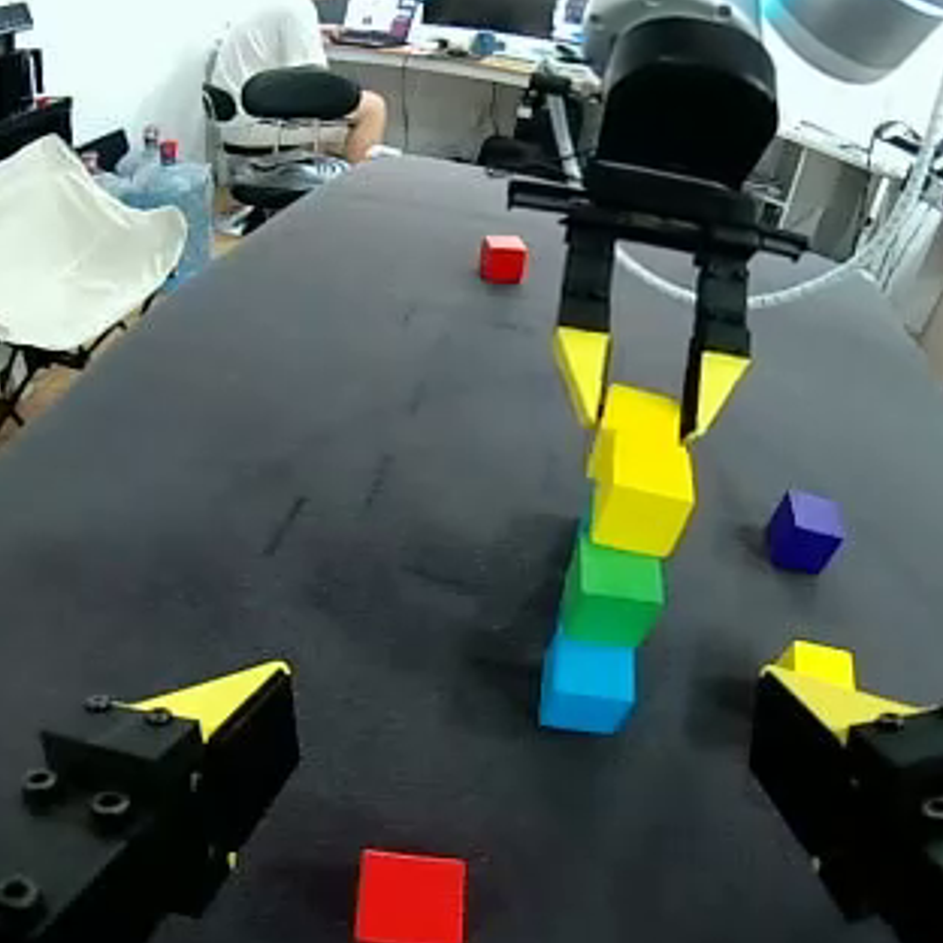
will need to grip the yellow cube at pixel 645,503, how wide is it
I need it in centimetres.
3.4
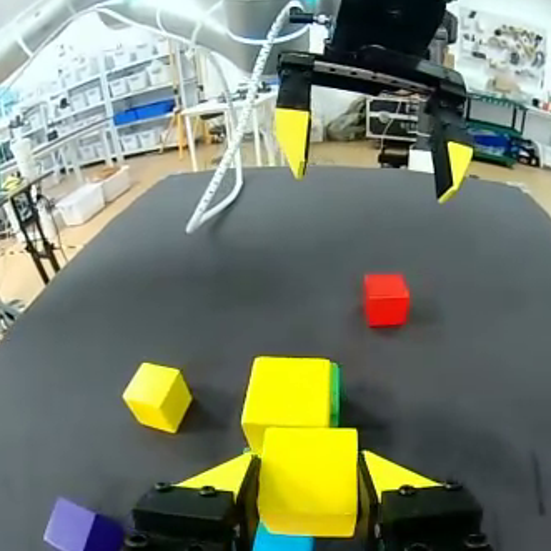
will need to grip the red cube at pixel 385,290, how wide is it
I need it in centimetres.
3.3
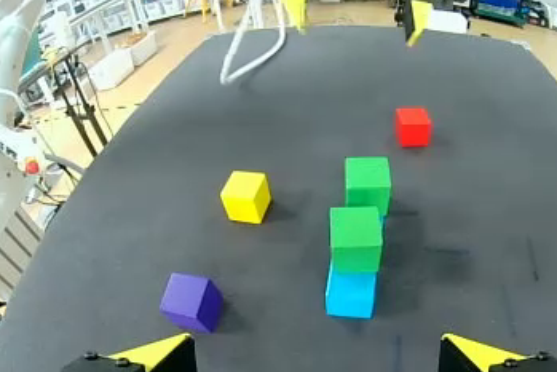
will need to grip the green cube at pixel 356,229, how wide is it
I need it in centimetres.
2.9
